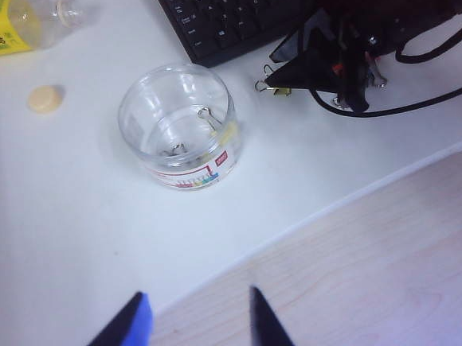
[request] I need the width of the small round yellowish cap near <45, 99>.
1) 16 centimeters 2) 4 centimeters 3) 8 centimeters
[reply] 2)
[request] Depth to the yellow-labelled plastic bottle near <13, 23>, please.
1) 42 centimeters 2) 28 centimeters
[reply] 1)
